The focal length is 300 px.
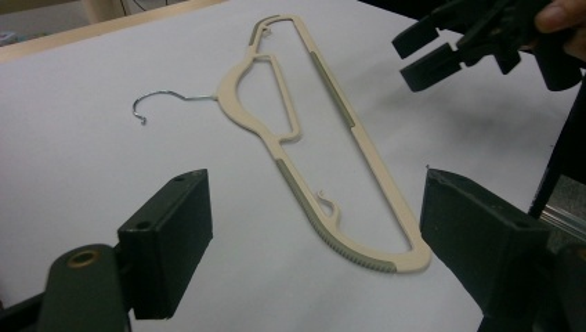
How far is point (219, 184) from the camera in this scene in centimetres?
23.2

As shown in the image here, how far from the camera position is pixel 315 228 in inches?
8.21

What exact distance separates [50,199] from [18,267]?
0.166 ft

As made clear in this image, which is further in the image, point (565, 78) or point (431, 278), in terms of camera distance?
point (565, 78)

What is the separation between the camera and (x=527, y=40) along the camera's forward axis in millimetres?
204

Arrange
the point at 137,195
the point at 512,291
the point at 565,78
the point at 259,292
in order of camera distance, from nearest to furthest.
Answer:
the point at 512,291
the point at 259,292
the point at 137,195
the point at 565,78

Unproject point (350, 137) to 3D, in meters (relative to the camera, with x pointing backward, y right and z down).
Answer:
(-0.281, 0.053, -0.027)

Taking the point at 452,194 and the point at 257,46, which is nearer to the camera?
the point at 452,194

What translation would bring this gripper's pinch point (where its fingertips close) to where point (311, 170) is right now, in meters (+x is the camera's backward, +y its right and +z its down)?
(-0.135, 0.006, -0.004)

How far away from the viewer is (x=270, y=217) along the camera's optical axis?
214 millimetres

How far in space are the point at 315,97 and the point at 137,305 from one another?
281mm

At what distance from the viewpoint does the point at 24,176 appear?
22.3 centimetres

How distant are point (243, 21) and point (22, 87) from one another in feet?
0.931

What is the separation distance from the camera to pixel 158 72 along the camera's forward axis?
0.336m

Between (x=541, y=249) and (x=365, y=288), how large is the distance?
13.3 cm

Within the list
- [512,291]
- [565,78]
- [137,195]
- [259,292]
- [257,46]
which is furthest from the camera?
[257,46]

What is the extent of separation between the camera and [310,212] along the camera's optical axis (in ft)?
0.711

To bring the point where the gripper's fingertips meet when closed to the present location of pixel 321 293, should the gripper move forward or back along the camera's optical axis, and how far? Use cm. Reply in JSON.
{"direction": "forward", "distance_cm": 6.7}

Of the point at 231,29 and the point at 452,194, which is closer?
the point at 452,194

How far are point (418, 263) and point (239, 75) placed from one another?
259 millimetres

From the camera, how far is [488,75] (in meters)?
0.391

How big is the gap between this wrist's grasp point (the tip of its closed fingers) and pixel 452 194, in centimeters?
4.6

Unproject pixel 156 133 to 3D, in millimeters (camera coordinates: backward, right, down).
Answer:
(-267, -122, -29)

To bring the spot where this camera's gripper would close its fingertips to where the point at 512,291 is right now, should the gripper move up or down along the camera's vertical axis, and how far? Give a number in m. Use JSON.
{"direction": "down", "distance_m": 0.021}

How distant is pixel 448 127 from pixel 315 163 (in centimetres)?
15.2

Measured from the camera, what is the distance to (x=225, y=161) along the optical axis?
249mm

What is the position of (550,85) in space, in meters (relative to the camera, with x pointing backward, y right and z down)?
(-0.257, 0.223, -0.070)
